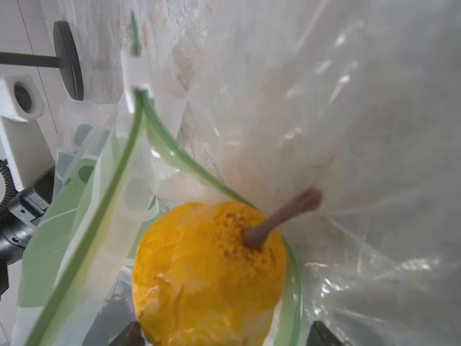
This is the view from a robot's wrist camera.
horizontal and vertical TCP correction for the yellow pear at (208, 289): 0.6 cm left and 3.1 cm up
